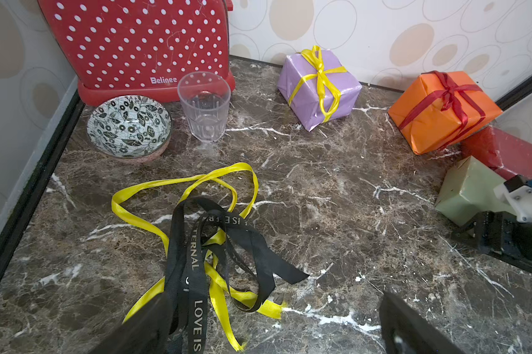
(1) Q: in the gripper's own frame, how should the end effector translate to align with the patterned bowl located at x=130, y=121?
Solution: Left by 25.2 cm / up by 1.8 cm
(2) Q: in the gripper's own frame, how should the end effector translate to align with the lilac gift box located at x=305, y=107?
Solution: Right by 6.7 cm / up by 2.8 cm
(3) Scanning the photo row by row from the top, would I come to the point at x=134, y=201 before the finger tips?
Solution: Yes
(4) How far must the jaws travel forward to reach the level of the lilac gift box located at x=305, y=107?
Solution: Around 41.1 cm
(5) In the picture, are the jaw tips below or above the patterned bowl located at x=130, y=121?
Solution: Below
